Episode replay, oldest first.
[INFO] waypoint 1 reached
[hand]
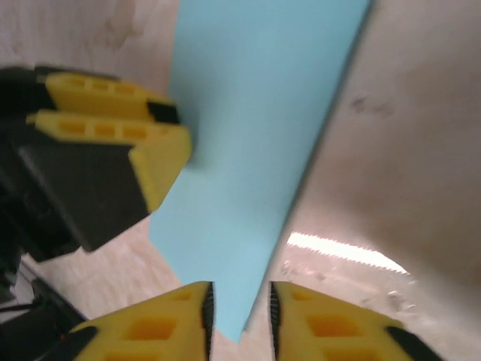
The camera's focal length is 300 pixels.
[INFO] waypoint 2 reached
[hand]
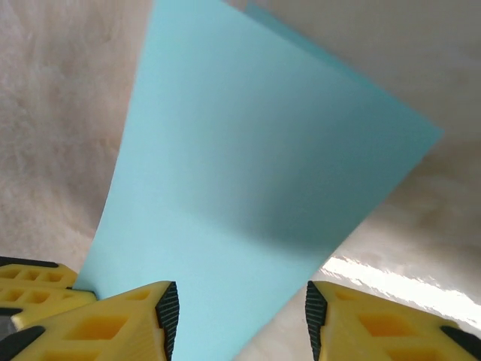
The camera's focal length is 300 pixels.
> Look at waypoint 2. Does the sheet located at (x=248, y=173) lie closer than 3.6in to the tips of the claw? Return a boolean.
True
